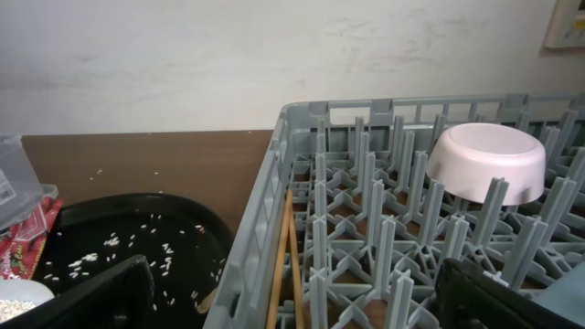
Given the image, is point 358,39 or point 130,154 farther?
point 130,154

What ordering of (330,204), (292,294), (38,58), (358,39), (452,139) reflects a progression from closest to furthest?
(292,294) → (452,139) → (330,204) → (358,39) → (38,58)

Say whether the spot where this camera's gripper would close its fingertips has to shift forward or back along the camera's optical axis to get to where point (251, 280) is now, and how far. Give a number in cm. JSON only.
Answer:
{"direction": "forward", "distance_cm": 12.2}

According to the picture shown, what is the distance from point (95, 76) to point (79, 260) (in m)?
0.455

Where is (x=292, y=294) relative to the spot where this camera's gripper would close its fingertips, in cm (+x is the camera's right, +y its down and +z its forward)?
(0.2, 8.5, 17.6)

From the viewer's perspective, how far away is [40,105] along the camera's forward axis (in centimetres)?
68.5

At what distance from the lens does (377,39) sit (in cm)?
53.5

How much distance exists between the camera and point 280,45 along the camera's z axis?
560mm

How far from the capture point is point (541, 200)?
0.356 metres

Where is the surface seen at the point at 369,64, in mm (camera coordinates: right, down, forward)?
(150, -186, 557)

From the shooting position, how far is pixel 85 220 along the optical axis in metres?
0.403

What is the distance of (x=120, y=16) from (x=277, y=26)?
0.309 m

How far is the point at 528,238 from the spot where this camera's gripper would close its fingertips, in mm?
218

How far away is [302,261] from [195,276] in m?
0.113

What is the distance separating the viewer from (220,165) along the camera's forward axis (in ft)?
1.716

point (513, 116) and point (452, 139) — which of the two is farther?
point (513, 116)

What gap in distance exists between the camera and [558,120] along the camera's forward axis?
16.79 inches

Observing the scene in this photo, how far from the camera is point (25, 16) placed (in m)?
0.592

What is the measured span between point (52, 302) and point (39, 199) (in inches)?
20.10

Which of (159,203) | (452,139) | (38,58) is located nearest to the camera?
(452,139)

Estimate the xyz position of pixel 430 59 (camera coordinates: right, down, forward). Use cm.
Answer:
(25.7, -19.0, 53.9)

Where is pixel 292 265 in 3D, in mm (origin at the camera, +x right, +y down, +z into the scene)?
(2, 100, 290)

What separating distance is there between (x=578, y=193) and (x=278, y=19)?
1.653 ft

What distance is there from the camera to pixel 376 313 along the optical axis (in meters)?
0.252

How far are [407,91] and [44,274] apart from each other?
616 mm

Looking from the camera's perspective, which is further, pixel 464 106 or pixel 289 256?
pixel 464 106

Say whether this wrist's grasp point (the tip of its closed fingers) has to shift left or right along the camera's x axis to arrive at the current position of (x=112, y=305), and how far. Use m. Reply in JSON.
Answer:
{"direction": "left", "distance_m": 0.045}
